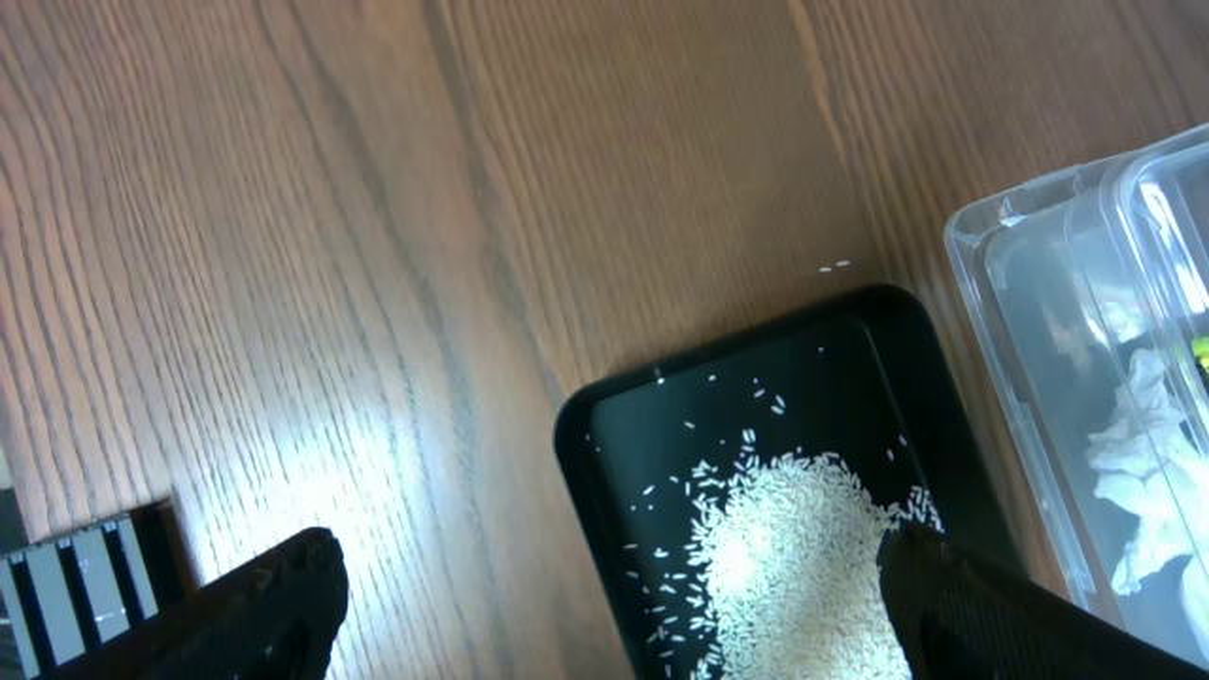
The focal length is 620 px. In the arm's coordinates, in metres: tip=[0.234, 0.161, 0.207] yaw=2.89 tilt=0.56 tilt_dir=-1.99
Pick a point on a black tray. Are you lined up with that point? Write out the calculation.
Black tray: pixel (851, 359)
Spot straight below the gripper: (560, 447)
Error right in the image ≈ 0.151 m
Error up in the image ≈ 0.046 m
Image right, in the arm's axes = (cos(yaw), sin(yaw)) = (cos(2.89), sin(2.89)) = (-0.969, 0.249)
Image up, in the arm's axes = (-sin(yaw), cos(yaw)) = (-0.249, -0.969)
Move = error right × image right + error up × image up = 0.151 × (-0.969, 0.249) + 0.046 × (-0.249, -0.969) = (-0.158, -0.007) m
New position = tip + move = (0.234, 0.161) + (-0.158, -0.007) = (0.076, 0.154) m
Length of the move = √((-0.158)² + (-0.007)²) = 0.158 m
Lined up (within 0.02 m)? 0.158 ≥ 0.02, so no
